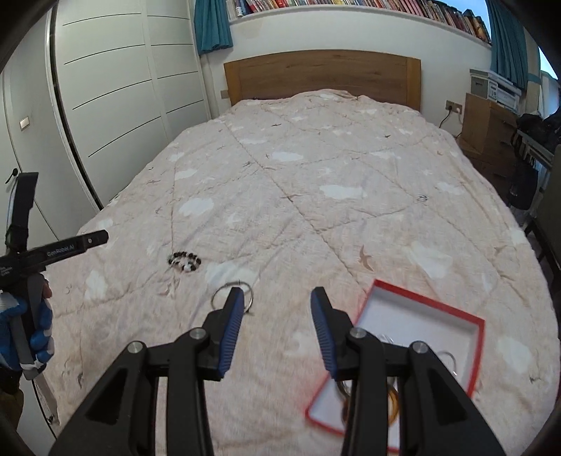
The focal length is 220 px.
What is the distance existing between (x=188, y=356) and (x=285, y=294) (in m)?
0.264

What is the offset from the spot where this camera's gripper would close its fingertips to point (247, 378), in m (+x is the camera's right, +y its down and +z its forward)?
(-0.040, 0.146, 0.104)

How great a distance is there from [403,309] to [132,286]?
1.595 ft

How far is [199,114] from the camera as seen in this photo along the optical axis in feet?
5.272

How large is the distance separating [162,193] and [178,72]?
1.355m

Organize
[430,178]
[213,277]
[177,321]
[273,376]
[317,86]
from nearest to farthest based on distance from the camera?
1. [273,376]
2. [177,321]
3. [213,277]
4. [430,178]
5. [317,86]

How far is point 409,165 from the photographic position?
0.602 m

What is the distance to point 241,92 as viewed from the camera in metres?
1.512

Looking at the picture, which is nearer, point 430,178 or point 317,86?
point 430,178

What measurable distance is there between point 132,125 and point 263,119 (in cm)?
82.5

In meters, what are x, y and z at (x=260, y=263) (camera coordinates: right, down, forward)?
(-0.030, 0.046, 0.370)

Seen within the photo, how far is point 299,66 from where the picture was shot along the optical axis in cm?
125.5

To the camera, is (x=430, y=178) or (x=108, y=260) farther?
(x=430, y=178)

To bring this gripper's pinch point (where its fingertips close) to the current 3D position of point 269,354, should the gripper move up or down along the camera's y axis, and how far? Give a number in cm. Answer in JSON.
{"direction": "down", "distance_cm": 11.9}

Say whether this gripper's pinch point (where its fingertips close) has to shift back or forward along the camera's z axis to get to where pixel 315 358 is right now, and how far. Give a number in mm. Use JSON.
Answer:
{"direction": "forward", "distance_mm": 113}

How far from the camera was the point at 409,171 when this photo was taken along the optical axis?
0.570 meters

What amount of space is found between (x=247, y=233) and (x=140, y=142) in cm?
119.9

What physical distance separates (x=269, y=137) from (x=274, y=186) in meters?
0.425

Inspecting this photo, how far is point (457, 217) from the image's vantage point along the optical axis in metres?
0.391

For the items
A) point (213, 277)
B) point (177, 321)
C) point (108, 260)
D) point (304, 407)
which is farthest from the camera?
point (108, 260)

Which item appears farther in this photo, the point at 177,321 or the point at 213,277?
the point at 213,277

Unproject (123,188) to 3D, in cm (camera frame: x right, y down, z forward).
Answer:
(-92.7, -28.6, 103.0)

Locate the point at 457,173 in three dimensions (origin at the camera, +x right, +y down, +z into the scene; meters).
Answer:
(0.634, -0.223, 0.540)

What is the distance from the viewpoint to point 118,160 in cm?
95.2

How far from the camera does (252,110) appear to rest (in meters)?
1.227

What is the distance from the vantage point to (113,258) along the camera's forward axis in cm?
41.1

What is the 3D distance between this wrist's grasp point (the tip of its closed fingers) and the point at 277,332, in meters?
0.176
